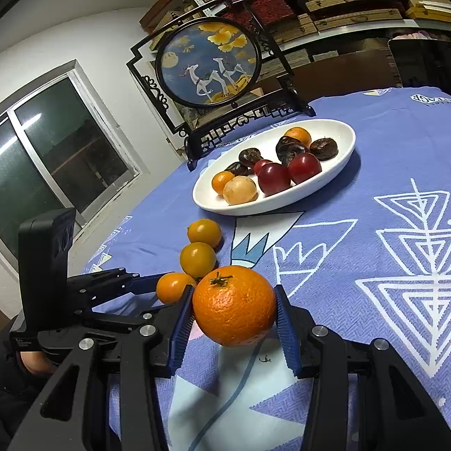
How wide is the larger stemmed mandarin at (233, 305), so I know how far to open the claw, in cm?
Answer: Measured across, the larger stemmed mandarin at (233, 305) comes to 4.2 cm.
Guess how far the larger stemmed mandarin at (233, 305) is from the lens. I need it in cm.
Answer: The distance from the camera to the larger stemmed mandarin at (233, 305) is 9.4 cm.
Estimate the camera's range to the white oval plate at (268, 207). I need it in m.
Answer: The white oval plate at (268, 207) has a depth from the camera of 0.218 m.
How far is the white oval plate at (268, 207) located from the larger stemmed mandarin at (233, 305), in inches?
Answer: Measured in 3D, the distance from the white oval plate at (268, 207) to the larger stemmed mandarin at (233, 305) is 5.6 in.
